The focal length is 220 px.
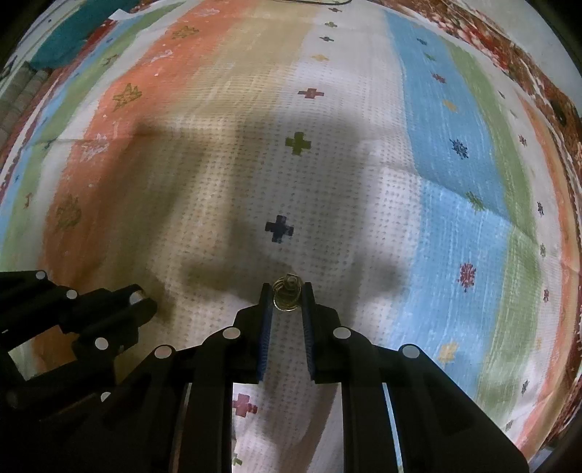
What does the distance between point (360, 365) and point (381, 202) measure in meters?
0.100

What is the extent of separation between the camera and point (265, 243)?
0.421 feet

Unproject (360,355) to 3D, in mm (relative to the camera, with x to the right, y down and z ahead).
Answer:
(24, 39, 66)

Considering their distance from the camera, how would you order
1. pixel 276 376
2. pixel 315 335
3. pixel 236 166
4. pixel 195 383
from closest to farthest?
pixel 195 383, pixel 315 335, pixel 276 376, pixel 236 166

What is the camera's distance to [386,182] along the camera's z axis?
5.20 inches

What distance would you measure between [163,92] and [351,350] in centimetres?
23.8

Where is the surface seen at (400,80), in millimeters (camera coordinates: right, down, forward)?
(110, -158, 162)

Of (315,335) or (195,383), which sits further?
(315,335)

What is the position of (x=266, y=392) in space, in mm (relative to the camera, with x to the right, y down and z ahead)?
(-14, 92, 111)

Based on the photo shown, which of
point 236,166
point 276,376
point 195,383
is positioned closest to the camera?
point 195,383

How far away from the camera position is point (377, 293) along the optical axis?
12.2cm

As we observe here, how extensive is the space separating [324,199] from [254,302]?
73 millimetres

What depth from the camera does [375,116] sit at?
0.148 m

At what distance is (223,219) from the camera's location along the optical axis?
130 millimetres

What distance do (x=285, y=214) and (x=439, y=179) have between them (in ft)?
0.390

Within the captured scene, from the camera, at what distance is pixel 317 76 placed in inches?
6.13

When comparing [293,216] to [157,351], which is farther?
[293,216]

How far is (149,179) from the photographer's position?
13.4 cm

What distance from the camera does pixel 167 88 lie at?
5.98 inches

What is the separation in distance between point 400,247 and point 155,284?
15.5 centimetres

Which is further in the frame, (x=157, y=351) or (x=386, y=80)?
(x=386, y=80)

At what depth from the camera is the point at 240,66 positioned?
0.158 metres

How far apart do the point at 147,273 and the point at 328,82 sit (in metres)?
0.201
